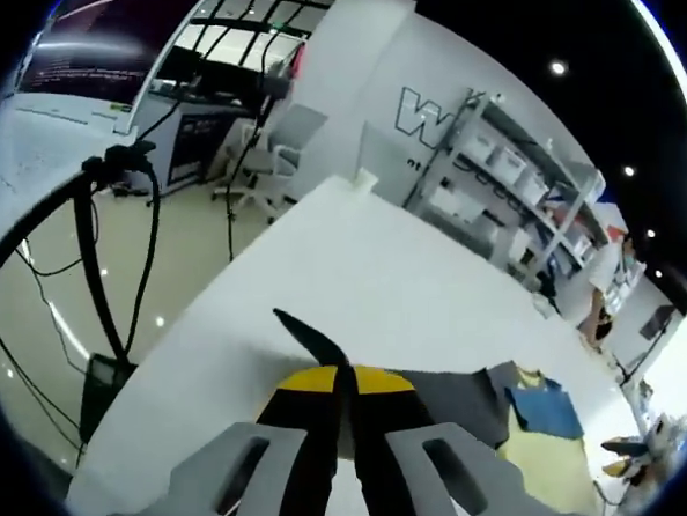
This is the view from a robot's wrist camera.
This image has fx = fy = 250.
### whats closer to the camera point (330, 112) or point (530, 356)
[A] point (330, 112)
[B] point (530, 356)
[B]

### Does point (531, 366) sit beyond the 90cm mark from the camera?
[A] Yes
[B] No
[B]

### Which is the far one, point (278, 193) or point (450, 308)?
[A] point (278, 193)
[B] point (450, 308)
[A]

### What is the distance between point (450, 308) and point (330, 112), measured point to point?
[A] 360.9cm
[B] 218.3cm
[B]

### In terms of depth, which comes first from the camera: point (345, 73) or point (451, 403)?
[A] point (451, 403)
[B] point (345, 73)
[A]

